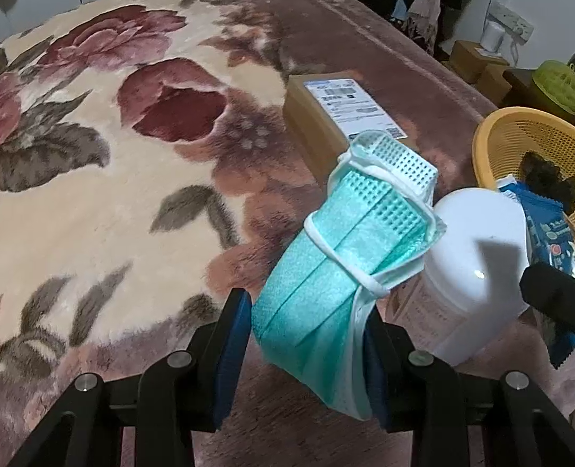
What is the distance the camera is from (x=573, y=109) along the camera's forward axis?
740mm

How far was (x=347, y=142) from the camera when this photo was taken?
0.316m

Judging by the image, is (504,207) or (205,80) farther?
(205,80)

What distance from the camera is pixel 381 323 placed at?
93 millimetres

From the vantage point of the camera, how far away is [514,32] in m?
1.067

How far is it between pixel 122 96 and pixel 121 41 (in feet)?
0.794

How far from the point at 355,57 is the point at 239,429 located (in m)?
0.582

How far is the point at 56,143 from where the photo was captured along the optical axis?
0.405 metres

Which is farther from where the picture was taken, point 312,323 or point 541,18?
point 541,18

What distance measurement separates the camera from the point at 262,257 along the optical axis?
316mm

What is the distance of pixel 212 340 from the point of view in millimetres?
89

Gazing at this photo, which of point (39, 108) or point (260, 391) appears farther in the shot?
point (39, 108)

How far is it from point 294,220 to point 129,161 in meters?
0.221

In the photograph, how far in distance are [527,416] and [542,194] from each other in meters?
0.401

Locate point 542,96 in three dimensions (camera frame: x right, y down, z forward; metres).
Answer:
(0.848, -0.450, 0.771)

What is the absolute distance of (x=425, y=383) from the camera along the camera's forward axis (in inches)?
2.66

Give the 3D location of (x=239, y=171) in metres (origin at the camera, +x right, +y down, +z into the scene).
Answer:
(-0.057, -0.072, 0.379)
